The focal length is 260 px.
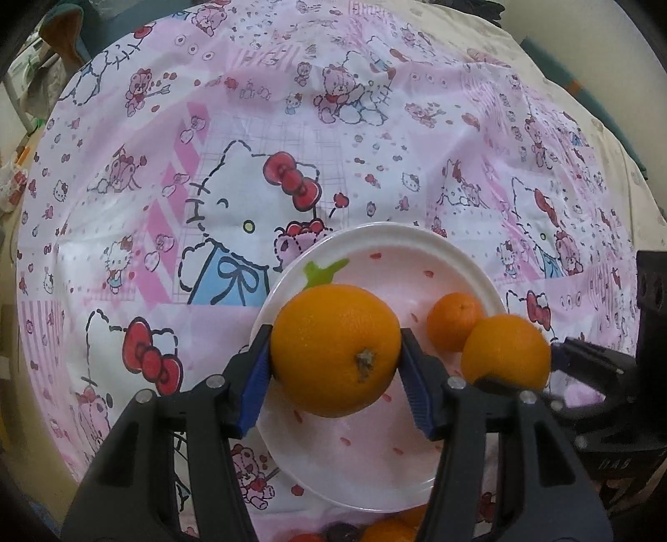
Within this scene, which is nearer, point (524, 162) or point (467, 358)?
point (467, 358)

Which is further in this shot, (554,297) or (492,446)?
(554,297)

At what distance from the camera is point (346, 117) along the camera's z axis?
22.9 cm

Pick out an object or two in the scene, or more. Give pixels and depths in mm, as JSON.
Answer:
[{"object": "white plate", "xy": [375, 228], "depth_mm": 172}, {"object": "small mandarin", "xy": [454, 321], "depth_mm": 156}, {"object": "large orange", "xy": [335, 367], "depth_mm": 86}]

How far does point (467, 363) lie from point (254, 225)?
0.542 ft

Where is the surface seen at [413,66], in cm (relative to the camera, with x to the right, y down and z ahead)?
(10.6, -27.2, 25.7)

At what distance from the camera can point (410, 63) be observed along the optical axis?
0.847 feet

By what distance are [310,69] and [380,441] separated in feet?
1.058

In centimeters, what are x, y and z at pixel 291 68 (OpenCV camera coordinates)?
(-4.3, -19.2, 19.0)

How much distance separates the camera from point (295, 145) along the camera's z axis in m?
0.199

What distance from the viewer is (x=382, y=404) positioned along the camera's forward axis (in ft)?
0.503

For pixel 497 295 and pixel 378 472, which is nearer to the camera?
pixel 378 472

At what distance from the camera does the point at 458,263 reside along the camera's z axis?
0.186 metres

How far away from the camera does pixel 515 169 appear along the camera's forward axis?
0.272 metres

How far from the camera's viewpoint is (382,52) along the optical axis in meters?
0.295

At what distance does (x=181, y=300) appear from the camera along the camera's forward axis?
132 mm

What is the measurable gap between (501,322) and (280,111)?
24.7 centimetres

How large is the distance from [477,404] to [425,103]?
322 millimetres
